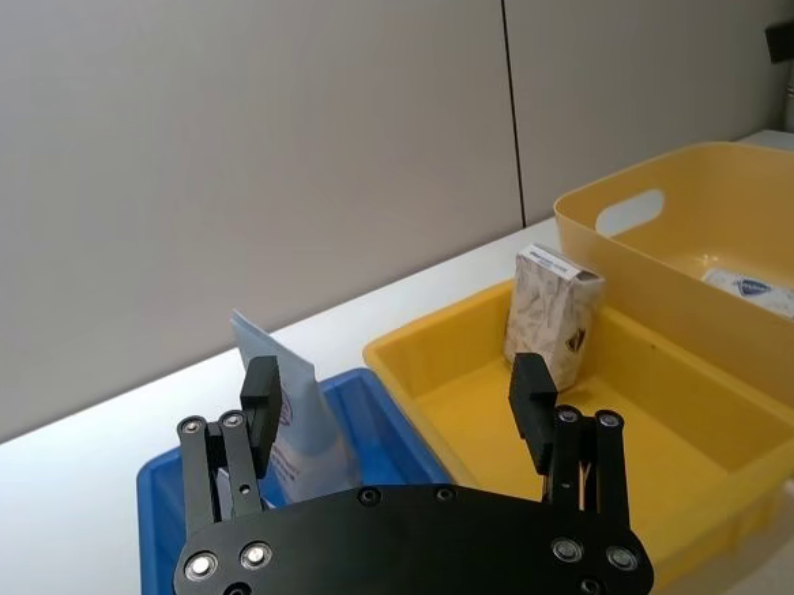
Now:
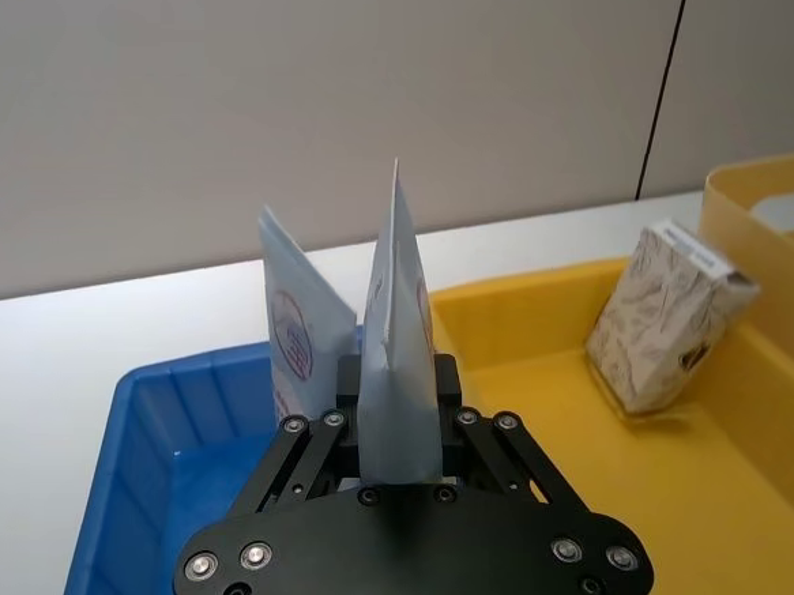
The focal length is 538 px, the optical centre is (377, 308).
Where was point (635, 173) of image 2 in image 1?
[516, 204]
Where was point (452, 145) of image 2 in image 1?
[362, 219]
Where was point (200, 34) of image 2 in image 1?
[139, 182]
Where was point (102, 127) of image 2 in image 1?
[70, 273]
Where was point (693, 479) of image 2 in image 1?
hidden
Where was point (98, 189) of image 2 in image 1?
[74, 325]
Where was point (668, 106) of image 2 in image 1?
[524, 150]
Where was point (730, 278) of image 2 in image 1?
[580, 276]
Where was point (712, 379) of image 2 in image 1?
[599, 353]
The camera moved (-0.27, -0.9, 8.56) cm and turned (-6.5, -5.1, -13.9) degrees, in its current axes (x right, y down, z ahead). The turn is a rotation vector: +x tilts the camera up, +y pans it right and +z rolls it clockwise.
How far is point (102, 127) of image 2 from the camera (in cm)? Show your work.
Same point in image 1: (70, 273)
Lens distortion: small
Without the rotation = (70, 273) rotated by (6.5, 5.1, 13.9) degrees = (148, 149)
Shift in x = 148 - 102 = 46 px
Pixels from centre = 148 - 377 = -229 px
Depth = (focal length * move right - pixels from centre * move ahead) / shift = (538 * (-0.27) - (-229) * 8.56) / 46 = (-145.26 - (-1960.24)) / 46 = 1814.98 / 46 = 39.5 cm
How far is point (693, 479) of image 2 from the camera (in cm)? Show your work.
Same point in image 1: hidden, so can't triangulate
Estimated depth ≈ 31.3 cm
